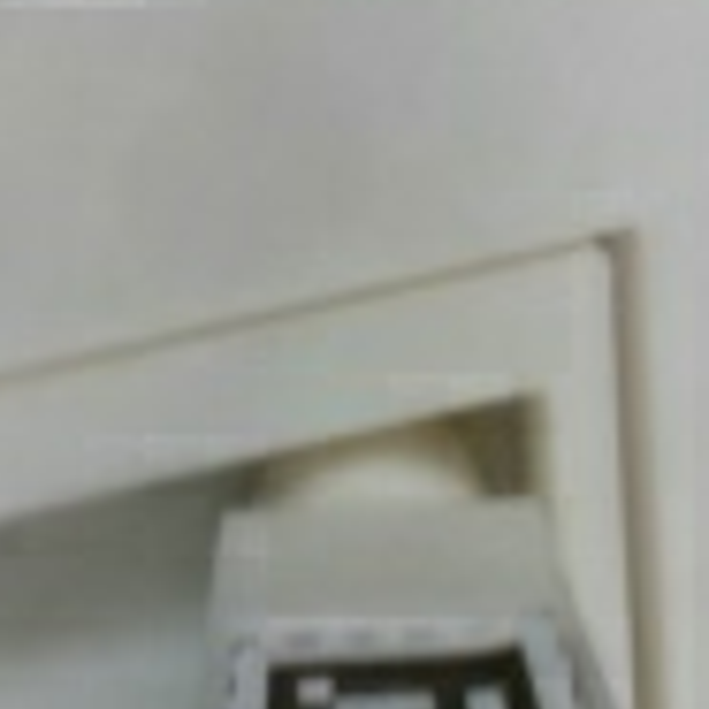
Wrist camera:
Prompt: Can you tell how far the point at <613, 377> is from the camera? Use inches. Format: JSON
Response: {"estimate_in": 4.6}

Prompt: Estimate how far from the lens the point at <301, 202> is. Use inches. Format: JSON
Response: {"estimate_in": 4.5}

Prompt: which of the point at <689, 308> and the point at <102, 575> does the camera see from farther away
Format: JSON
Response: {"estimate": "point at <102, 575>"}

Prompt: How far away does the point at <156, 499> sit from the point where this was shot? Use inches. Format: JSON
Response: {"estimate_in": 5.7}

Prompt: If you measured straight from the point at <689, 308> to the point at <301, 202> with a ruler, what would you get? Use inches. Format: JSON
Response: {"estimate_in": 1.5}

